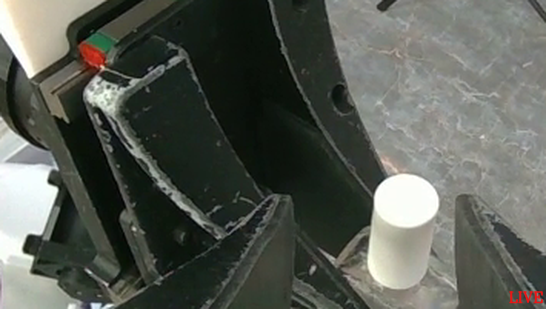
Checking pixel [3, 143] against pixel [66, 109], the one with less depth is pixel [66, 109].
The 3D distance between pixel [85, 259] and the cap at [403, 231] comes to 34cm.
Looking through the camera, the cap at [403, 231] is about 15cm away.
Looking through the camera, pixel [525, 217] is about 46cm away.
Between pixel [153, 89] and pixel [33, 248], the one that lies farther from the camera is pixel [33, 248].
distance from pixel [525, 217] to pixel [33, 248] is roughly 33cm
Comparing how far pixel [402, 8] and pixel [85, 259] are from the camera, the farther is pixel [402, 8].
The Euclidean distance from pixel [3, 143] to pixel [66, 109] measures 66cm.
